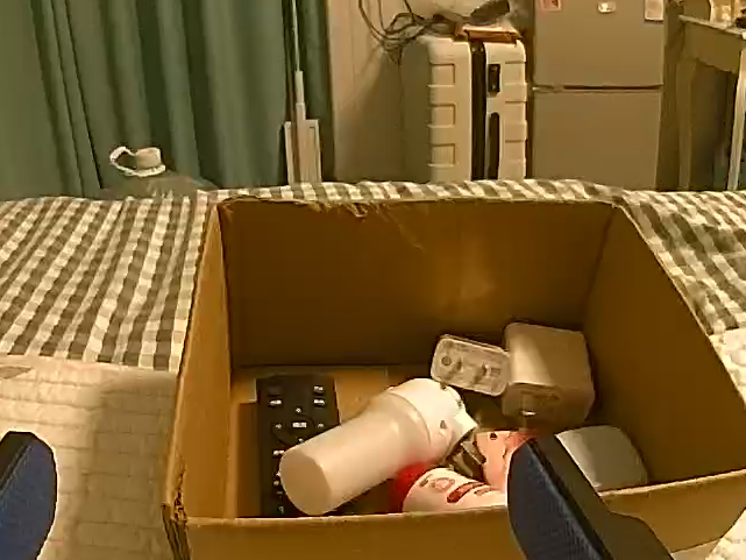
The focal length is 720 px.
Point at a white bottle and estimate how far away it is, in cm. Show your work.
Pixel: (411, 423)
Endpoints: (357, 415), (390, 478)
Span in the image = sqrt((390 - 357)^2 + (478 - 415)^2) = 71 px
Actual span: about 3.2 cm
Depth = focal length * actual span / span in the image = 720 * 3.2 / 71 = 32.5 cm
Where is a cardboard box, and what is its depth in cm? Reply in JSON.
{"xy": [347, 291], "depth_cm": 38.3}
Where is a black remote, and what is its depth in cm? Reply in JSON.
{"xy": [295, 406], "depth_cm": 36.2}
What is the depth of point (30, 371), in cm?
39.5
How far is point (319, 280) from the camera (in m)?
0.378
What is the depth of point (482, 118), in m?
1.793
